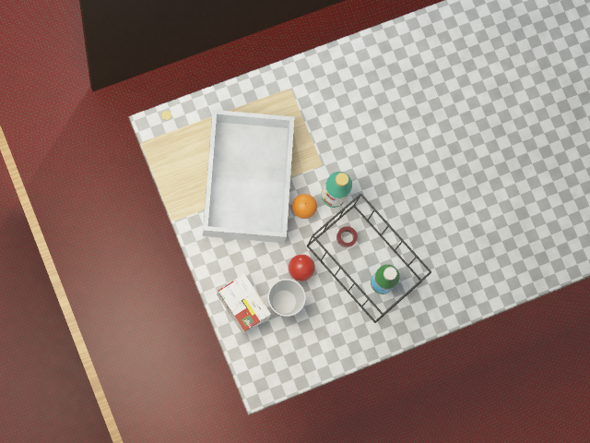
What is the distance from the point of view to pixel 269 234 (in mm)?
3648

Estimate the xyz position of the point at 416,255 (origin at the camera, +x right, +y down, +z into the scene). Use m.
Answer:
(0.288, 0.080, 3.613)

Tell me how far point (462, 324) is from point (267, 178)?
59.7cm

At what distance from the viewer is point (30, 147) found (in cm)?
441.8

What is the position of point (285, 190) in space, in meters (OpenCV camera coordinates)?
(-0.023, -0.075, 3.677)

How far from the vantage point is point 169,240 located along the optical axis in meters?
4.399

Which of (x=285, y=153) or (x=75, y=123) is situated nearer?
(x=285, y=153)

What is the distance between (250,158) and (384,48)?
45.1 cm

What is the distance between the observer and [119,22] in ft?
13.055

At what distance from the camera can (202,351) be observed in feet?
14.247

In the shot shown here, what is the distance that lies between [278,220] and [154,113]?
0.408 m

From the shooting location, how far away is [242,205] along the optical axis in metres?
3.731

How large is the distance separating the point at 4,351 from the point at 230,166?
0.991 meters

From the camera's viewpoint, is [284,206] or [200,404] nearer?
[284,206]

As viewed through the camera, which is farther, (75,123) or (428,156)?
(75,123)

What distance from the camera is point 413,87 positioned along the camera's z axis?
383.8 cm

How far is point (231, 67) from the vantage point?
452.4 cm
